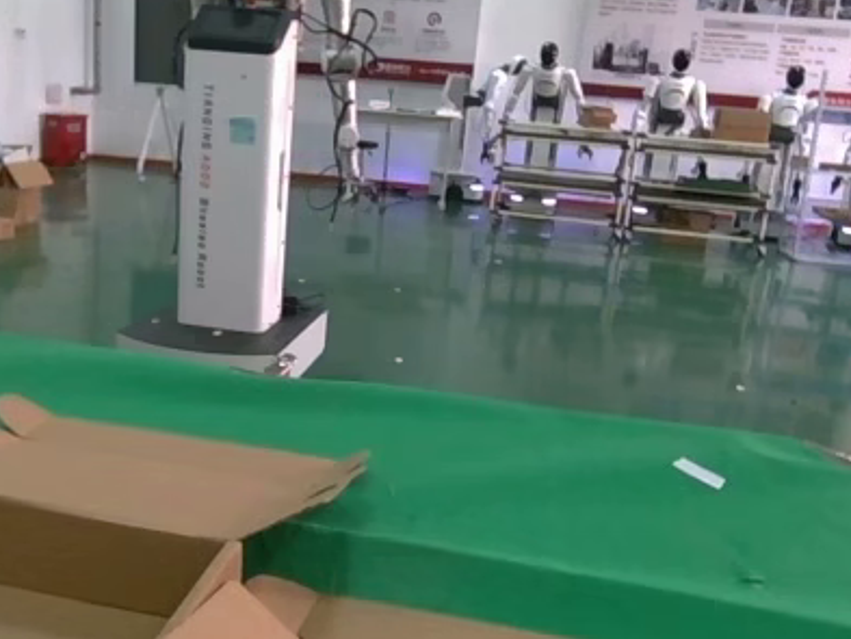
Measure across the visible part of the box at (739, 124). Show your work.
True size: about 35.3 cm
Edge pixels: (716, 122), (770, 128)
Size in the image = sqrt((770 - 716)^2 + (128 - 122)^2) = 54 px
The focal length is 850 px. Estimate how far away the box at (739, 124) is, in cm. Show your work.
Depth = focal length * true size / size in the image = 850 * 35.3 / 54 = 555.6 cm
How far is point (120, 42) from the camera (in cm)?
689.2
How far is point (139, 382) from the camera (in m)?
0.798
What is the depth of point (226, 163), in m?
2.485
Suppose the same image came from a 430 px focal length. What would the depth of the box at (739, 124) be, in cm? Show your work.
Depth = focal length * true size / size in the image = 430 * 35.3 / 54 = 281.1 cm
